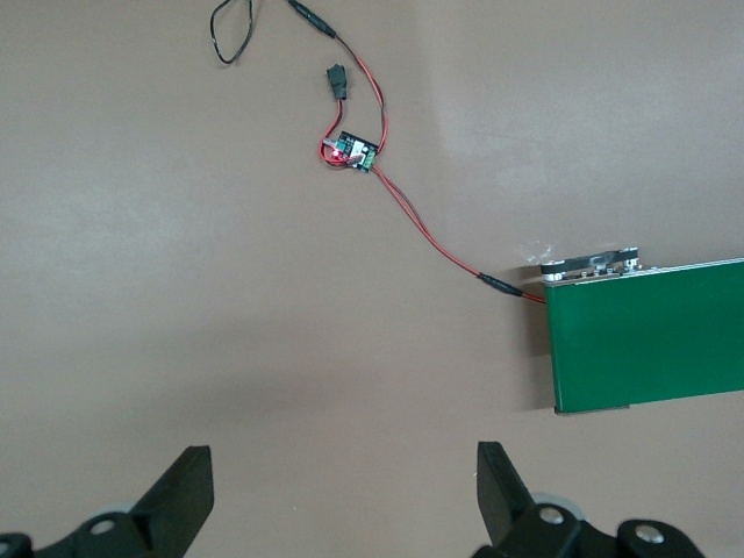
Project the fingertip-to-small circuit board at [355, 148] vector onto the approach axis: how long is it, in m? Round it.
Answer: 0.40 m
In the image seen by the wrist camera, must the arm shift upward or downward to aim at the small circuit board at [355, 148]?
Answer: up
